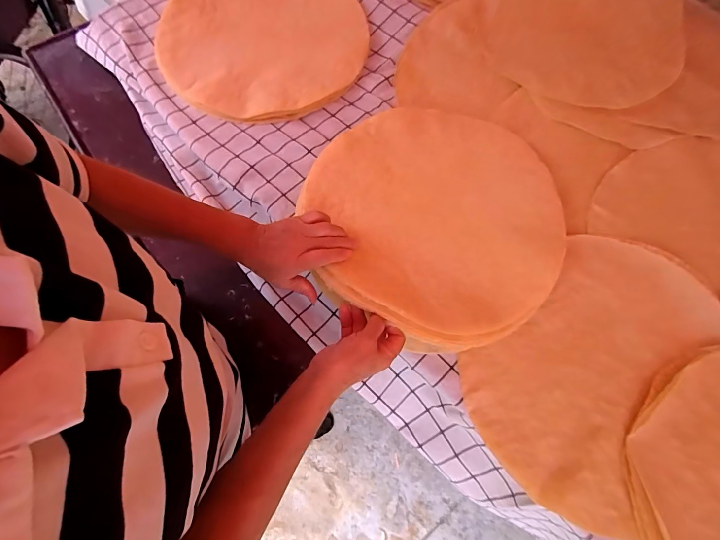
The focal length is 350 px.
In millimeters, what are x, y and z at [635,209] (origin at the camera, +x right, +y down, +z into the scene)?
(402, -88, 511)

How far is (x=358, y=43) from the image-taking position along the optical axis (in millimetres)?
607

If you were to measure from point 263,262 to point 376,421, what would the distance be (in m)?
0.880

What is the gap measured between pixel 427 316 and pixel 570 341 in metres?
0.204

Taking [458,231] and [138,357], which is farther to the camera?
[458,231]

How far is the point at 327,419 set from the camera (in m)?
1.126

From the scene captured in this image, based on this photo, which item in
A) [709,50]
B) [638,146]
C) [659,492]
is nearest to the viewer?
[659,492]

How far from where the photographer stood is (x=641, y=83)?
55.5 centimetres

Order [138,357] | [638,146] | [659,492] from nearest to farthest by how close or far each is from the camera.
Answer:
[138,357]
[659,492]
[638,146]

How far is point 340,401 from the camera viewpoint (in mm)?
1144

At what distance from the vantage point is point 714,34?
24.38 inches

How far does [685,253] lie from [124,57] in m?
0.937

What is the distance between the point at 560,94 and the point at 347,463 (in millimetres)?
1110

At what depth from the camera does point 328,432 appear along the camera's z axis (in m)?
1.119

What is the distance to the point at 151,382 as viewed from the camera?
202 mm

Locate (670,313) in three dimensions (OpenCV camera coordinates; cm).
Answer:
(40.8, 5.7, 45.8)

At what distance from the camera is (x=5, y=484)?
0.119m

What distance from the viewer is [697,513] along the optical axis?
0.395 meters

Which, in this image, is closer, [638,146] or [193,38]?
[638,146]

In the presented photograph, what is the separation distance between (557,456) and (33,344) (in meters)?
0.492

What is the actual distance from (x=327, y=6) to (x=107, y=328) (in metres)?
0.703

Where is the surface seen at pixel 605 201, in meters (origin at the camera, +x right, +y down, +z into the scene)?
(0.364, -0.101, 0.519)
